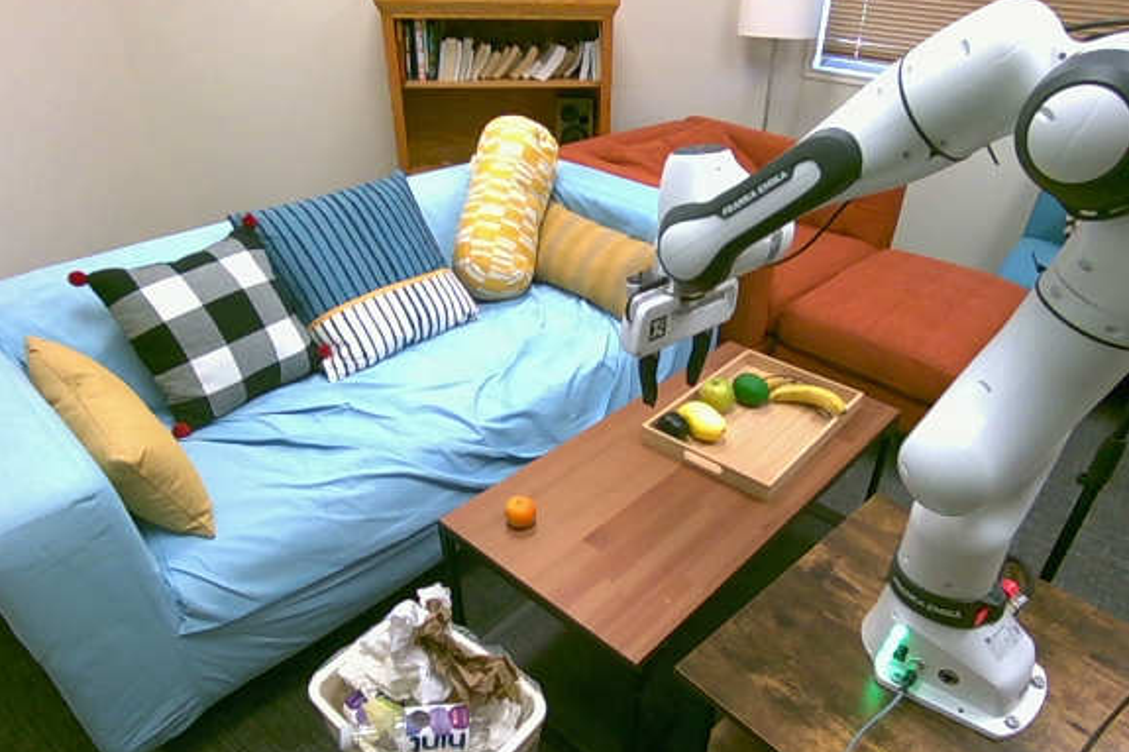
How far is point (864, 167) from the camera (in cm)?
73.7
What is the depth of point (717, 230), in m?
0.832
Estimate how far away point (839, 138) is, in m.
0.730
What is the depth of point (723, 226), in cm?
82.7
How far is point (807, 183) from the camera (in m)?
0.758
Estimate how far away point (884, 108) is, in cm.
71.6
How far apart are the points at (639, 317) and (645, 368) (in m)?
0.104
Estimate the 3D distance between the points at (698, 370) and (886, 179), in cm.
44.4
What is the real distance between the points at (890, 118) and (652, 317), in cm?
38.1
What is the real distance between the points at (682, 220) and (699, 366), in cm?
32.7
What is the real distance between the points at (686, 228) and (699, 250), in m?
0.029
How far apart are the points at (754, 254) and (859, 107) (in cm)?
20.1
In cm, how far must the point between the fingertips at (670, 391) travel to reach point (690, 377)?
4.2
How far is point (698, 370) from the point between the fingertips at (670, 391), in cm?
5.2
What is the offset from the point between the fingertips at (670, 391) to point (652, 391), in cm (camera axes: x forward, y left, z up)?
-4.9, 3.0, -0.2
